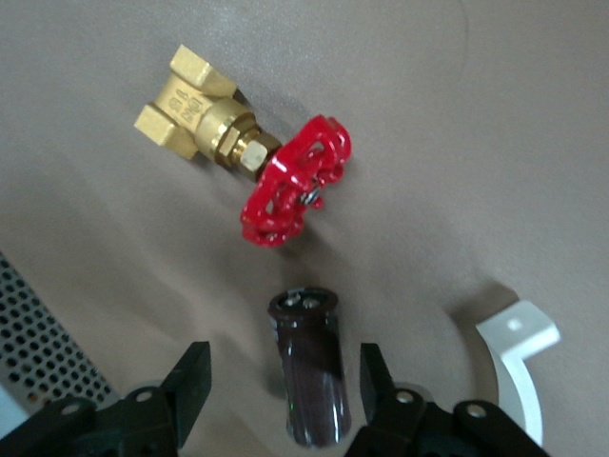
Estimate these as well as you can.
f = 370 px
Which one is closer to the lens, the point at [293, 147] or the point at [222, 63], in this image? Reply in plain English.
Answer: In this photo, of the point at [293, 147] and the point at [222, 63], the one closer to the camera is the point at [293, 147].
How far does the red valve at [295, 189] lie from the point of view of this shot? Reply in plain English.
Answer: By my estimate, the red valve at [295, 189] is 11.4 cm from the camera.
